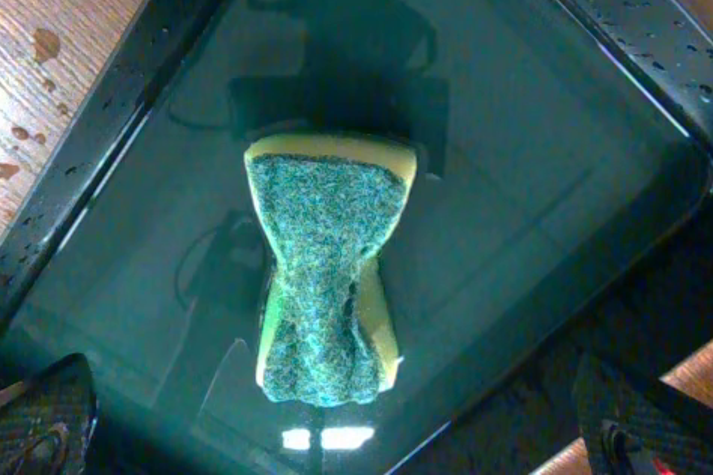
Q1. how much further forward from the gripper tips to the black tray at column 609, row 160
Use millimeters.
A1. Roughly 92 millimeters.

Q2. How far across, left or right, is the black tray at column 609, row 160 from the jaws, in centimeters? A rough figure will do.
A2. Should be 10 centimeters right.

